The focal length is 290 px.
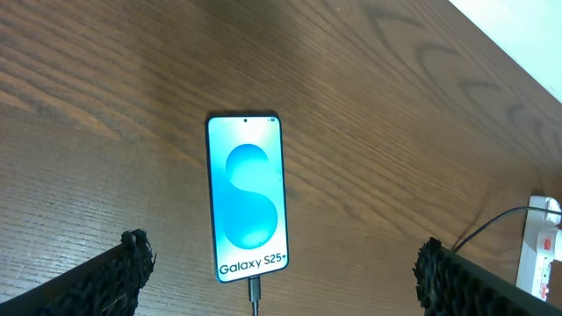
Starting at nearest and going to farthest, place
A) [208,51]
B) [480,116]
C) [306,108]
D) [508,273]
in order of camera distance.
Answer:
[208,51] → [306,108] → [480,116] → [508,273]

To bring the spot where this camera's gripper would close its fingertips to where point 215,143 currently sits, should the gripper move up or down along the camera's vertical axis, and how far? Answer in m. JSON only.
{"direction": "up", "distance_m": 0.047}

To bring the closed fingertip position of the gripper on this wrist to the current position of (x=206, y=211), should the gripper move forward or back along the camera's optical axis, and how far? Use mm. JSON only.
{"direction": "forward", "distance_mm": 171}

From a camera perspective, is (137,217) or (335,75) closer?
(137,217)

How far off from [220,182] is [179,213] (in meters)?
0.05

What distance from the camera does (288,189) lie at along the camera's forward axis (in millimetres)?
303

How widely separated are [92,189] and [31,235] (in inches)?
2.00

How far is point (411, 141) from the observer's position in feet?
1.26

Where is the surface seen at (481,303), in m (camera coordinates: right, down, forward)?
(0.048, 0.035, 0.069)

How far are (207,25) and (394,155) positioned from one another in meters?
0.27

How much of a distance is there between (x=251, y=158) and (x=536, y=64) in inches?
21.57

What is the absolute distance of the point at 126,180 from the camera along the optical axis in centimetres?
23.8

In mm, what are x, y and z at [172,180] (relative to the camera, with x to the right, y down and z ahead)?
(-99, 20, 253)

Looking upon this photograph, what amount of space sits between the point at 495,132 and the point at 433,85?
0.551 ft

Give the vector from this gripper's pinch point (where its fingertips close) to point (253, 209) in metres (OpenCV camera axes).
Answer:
(-0.028, 0.016, 0.181)

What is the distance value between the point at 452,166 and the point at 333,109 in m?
0.23

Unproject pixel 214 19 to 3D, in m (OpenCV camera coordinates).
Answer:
(-0.065, -0.132, 0.270)

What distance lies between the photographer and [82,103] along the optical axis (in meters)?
0.22

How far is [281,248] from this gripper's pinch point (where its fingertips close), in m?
0.20

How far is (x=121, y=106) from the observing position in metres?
0.24

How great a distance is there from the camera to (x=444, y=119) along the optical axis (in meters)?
0.41

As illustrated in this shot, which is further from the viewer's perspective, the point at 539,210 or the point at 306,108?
the point at 539,210

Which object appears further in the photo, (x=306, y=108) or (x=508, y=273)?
(x=508, y=273)

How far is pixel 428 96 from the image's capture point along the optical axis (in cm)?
39.9

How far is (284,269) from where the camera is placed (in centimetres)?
29.3

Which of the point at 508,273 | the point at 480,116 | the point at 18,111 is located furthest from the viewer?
the point at 508,273

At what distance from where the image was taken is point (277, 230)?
0.29 metres
